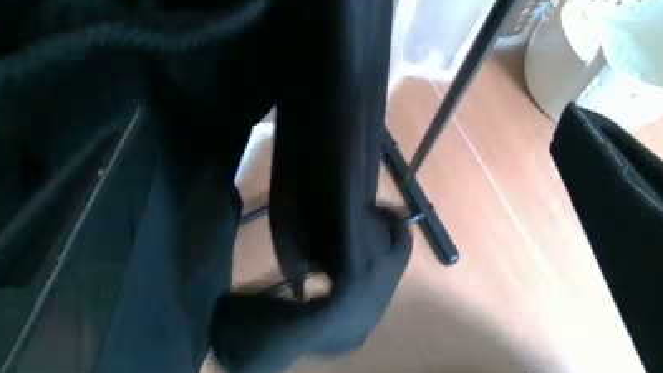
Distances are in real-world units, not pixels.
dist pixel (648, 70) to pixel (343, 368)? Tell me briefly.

The distance is about 1007 millimeters.

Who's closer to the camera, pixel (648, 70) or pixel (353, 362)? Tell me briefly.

Should be pixel (353, 362).

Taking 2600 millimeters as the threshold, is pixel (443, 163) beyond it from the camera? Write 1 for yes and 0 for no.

0

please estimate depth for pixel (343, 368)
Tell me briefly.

It's 1111 millimeters away.

